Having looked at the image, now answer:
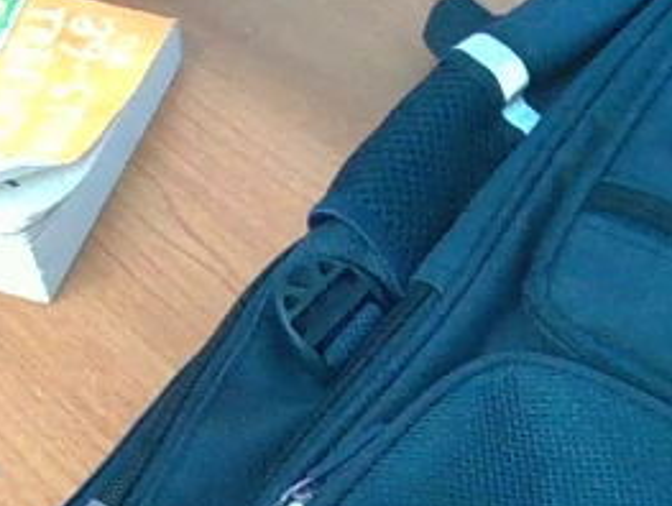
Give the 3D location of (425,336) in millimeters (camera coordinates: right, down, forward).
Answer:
(25, 24, 287)

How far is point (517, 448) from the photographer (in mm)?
259

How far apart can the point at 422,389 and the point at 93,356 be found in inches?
4.86

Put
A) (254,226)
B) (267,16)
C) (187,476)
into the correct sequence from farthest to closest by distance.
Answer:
(267,16)
(254,226)
(187,476)

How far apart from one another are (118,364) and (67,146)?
8.0 centimetres

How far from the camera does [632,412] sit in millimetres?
262

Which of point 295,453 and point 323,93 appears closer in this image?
point 295,453

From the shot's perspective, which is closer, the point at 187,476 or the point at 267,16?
the point at 187,476

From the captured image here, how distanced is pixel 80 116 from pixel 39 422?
0.381 ft

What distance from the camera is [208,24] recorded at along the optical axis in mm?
440

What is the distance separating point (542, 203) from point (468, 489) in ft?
0.320

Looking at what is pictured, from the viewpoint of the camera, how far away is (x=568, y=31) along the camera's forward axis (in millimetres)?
339

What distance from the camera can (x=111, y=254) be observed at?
0.366 m

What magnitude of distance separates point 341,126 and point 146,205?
8.4 centimetres

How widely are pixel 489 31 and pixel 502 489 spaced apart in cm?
15.4

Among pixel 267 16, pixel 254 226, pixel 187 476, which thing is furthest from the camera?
pixel 267 16

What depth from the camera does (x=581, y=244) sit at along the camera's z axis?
0.963 ft

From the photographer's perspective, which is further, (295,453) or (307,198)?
(307,198)

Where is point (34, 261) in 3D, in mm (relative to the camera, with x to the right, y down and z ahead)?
(-102, 3, 335)

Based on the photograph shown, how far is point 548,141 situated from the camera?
1.051 ft

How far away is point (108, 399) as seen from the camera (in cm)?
33.0

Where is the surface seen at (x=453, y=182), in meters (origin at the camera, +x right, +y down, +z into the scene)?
(0.036, -0.021, 0.317)

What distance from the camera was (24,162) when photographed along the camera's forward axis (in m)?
0.347
